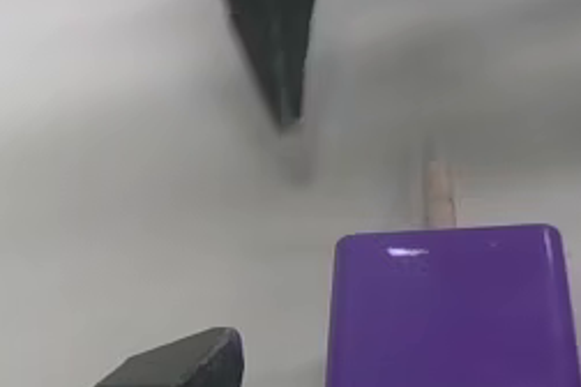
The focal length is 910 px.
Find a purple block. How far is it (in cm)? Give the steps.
Position in the image: (455, 355)
Opposite edges: (327, 382), (580, 377)
Apparent size = √((580 − 327)² + (382 − 377)²) = 253 px
Actual size ≈ 2.8 cm
Depth = focal length × actual size ÷ apparent size = 910 × 2.8 ÷ 253 = 10.1 cm
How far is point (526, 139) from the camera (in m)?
0.15
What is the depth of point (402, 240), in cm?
11.2
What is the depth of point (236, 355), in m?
0.10
